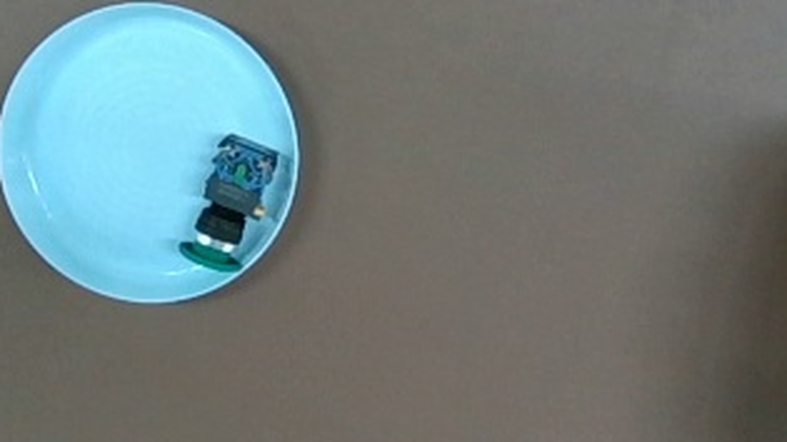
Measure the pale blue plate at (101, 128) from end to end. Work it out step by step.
Actual span ≈ 18.7 cm
Opposite edges: (39, 44), (257, 262)
Span in the image = √((257 − 39)² + (262 − 44)²) = 308 px
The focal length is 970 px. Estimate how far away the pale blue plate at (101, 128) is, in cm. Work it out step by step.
Depth = focal length × actual span ÷ span in the image = 970 × 18.7 ÷ 308 = 58.9 cm
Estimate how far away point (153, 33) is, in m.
0.59
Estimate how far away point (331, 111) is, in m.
0.60
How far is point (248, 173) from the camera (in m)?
0.58
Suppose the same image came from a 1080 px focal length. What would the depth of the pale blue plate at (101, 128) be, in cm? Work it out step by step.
Depth = focal length × actual span ÷ span in the image = 1080 × 18.7 ÷ 308 = 65.6 cm
